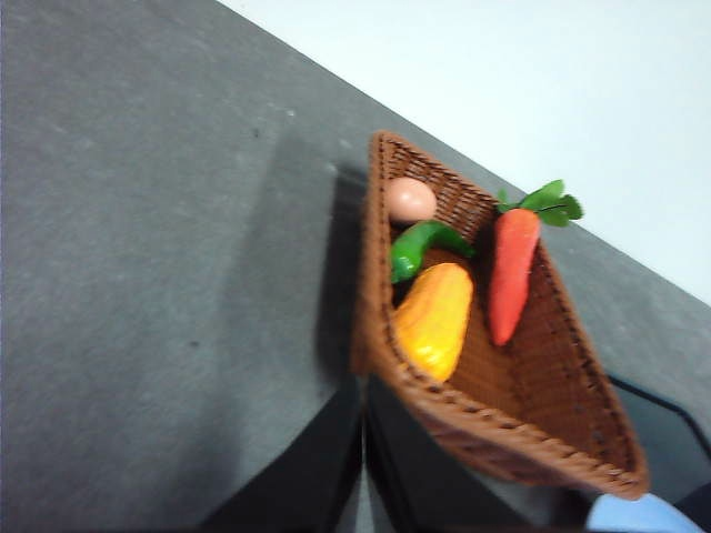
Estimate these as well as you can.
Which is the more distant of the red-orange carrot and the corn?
the red-orange carrot
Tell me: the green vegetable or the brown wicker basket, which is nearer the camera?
the brown wicker basket
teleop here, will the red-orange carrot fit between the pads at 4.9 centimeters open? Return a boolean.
true
